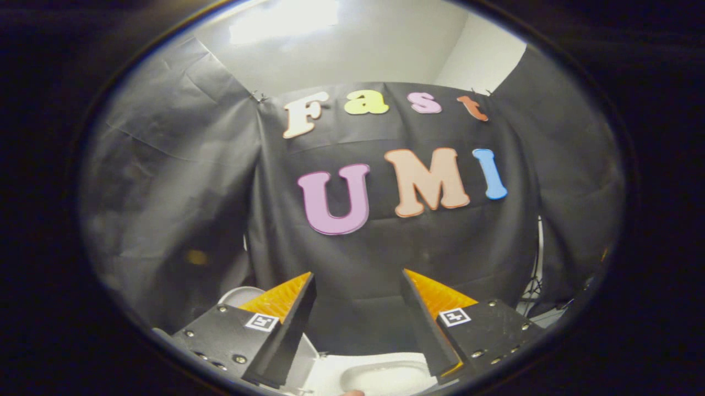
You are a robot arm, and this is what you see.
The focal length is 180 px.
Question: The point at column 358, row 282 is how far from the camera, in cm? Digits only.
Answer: 69.4

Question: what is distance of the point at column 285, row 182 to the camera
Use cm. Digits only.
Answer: 84.4

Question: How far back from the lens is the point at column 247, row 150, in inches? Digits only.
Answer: 30.2

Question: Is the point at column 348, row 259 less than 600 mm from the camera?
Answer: No.

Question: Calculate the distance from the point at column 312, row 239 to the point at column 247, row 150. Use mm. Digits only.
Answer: 615

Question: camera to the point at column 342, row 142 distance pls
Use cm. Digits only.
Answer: 85.1

